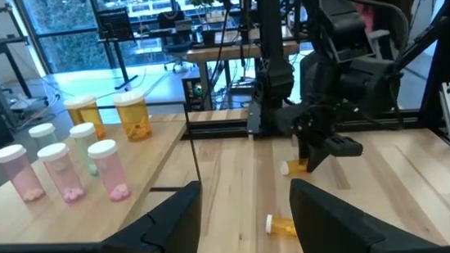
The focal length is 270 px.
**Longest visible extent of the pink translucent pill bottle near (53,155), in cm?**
Approximately 6.4 cm.

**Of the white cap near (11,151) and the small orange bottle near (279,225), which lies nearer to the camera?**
The white cap.

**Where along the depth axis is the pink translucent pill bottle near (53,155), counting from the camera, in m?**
Approximately 0.255 m.

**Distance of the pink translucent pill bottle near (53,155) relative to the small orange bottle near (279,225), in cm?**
Approximately 30.5 cm.

